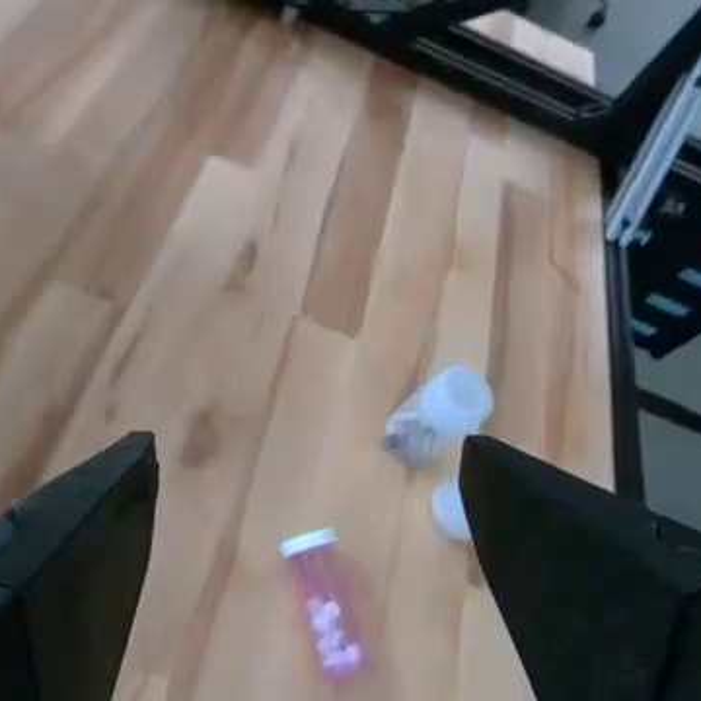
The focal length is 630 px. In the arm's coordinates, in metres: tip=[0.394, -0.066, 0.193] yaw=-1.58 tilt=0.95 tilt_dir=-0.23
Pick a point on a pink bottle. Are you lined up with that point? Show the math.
Pink bottle: at (324, 604)
Going straight down, the gripper lands at: (156, 642)
Error right in the picture ≈ 0.079 m
Error up in the picture ≈ 0.020 m
Picture right, in the arm's axes = (cos(yaw), sin(yaw)) = (cos(-1.58), sin(-1.58)) = (-0.009, -1.000)
Picture up, in the arm's axes = (-sin(yaw), cos(yaw)) = (1.000, -0.009)
Move = error right * picture right + error up * picture up = 0.079 * (-0.009, -1.000) + 0.020 * (1.000, -0.009) = (0.019, -0.079) m
Goal = tip + move = (0.394, -0.066) + (0.019, -0.079) = (0.413, -0.145) m
Distance to move = sqrt(0.019^2 + (-0.079)^2) = 0.081 m
Lined up (within 0.02 m)? 0.081 >= 0.02, so no
